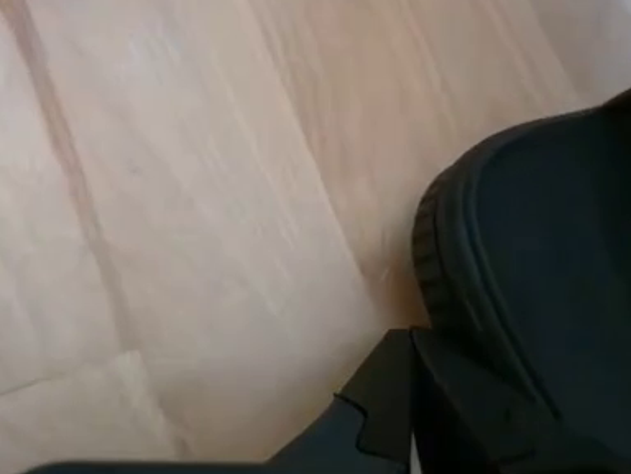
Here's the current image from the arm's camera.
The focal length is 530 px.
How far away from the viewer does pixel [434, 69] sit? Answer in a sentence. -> Pixel [434, 69] is at a depth of 14.0 cm.
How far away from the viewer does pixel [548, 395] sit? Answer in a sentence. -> Pixel [548, 395] is at a depth of 9.8 cm.
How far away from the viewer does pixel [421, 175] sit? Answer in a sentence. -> Pixel [421, 175] is at a depth of 12.6 cm.
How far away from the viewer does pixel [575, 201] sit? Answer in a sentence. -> Pixel [575, 201] is at a depth of 11.9 cm.
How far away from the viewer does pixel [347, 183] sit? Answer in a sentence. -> Pixel [347, 183] is at a depth of 11.9 cm.
